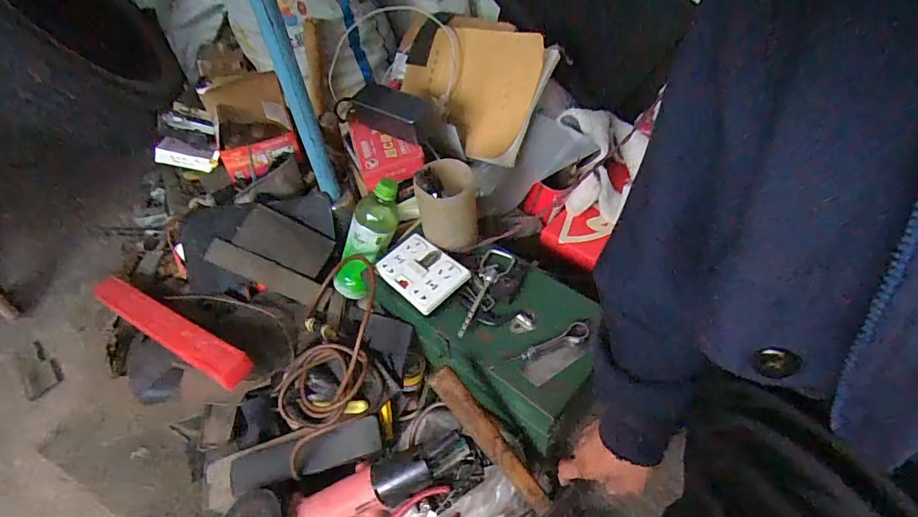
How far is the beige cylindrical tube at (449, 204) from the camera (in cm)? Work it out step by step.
Endpoints: (445, 158), (445, 250)
Actual size ≈ 13.4 cm
Size in pixels = 250 - 158 = 92 px
Focal length ≈ 460 px
Distance from the camera = focal length · actual size / size in pixels = 460 · 13.4 / 92 = 67.0 cm
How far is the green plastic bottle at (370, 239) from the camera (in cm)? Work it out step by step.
Endpoints: (394, 180), (341, 295)
Actual size ≈ 19.6 cm
Size in pixels = √((394 - 341)² + (295 - 180)²) = 127 px
Distance from the camera = focal length · actual size / size in pixels = 460 · 19.6 / 127 = 71.0 cm
